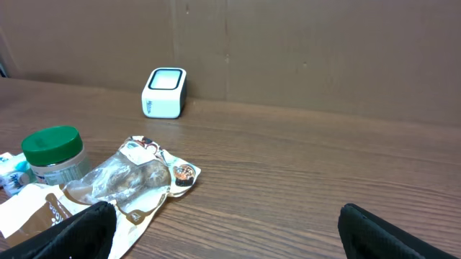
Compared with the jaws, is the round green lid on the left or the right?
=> Left.
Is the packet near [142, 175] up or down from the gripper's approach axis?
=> Down.
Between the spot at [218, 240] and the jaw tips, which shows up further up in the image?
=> The jaw tips.
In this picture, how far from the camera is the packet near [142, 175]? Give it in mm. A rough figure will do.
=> 328 millimetres.
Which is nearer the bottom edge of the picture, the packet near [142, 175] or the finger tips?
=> The finger tips.
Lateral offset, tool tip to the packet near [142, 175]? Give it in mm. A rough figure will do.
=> Left 121 millimetres.
